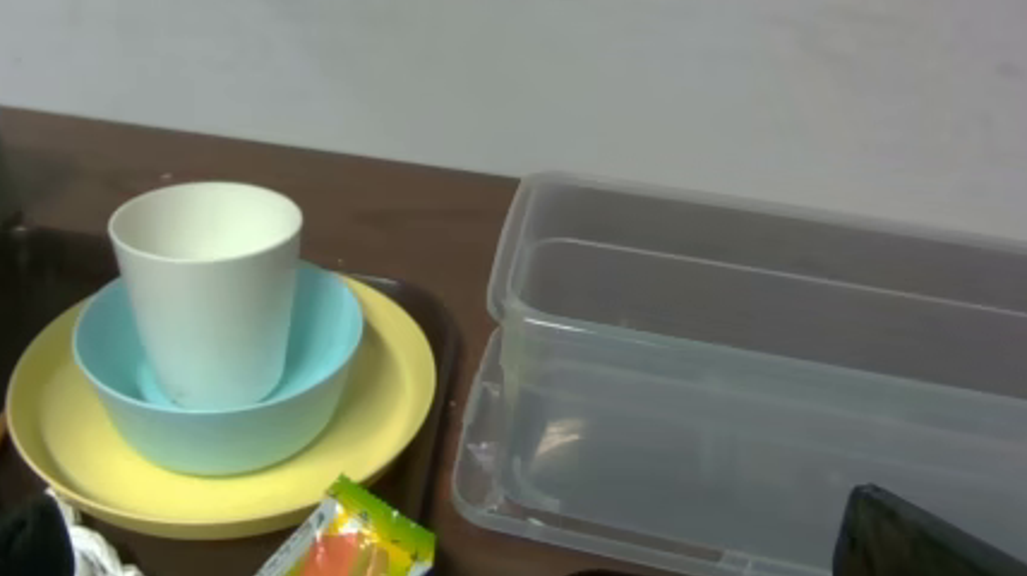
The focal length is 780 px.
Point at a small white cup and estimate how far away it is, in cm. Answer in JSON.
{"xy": [207, 234], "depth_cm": 34.4}
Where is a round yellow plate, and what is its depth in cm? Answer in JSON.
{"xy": [159, 502], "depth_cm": 30.1}
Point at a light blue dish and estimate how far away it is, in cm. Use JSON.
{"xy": [195, 442], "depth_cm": 30.0}
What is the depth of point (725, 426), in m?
0.269
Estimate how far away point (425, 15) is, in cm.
56.1
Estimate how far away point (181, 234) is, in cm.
34.1
